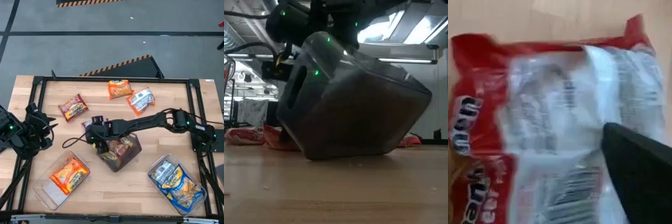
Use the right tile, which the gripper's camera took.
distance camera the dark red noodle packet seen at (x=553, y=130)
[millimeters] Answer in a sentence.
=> The z-distance from the camera to the dark red noodle packet seen at (x=553, y=130) is 104mm.
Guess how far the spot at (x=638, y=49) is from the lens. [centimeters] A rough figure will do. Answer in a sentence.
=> From where the picture was taken, the spot at (x=638, y=49) is about 13cm away.
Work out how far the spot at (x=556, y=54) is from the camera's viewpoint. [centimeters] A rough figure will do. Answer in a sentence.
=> The spot at (x=556, y=54) appears at a camera distance of 10cm.
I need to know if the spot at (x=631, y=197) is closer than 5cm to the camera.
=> no
